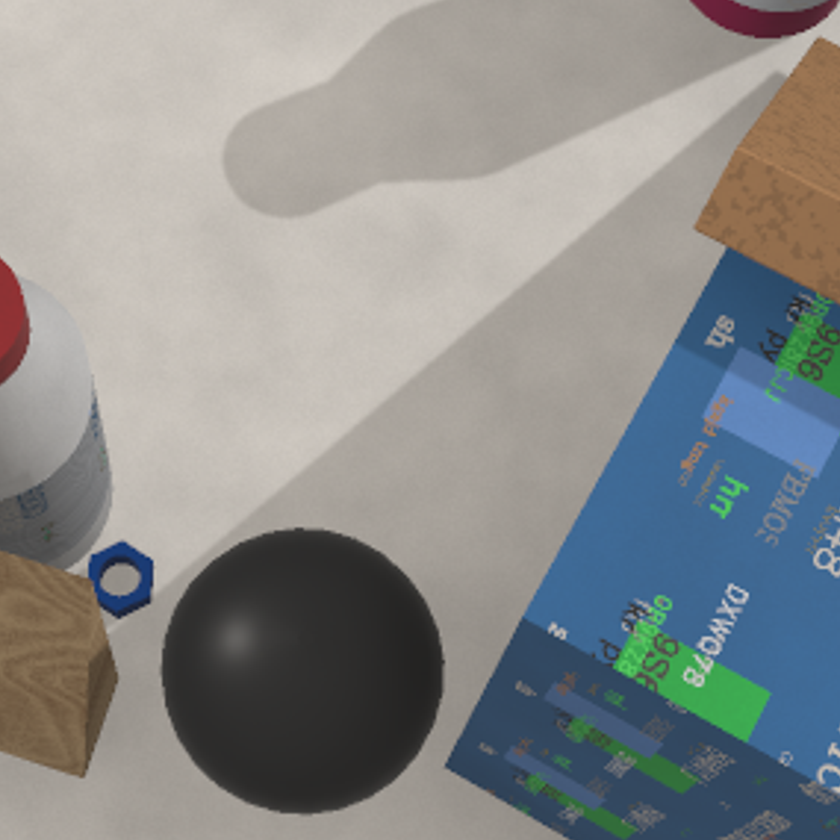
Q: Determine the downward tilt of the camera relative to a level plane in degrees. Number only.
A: 71
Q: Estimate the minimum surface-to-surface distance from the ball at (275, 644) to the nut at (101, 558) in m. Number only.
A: 0.02
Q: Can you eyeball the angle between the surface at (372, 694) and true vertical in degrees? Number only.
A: 55
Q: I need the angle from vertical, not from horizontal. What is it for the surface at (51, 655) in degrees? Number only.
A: 15
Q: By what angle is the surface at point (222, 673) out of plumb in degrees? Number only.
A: 53
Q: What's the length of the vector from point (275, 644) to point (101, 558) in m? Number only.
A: 0.08
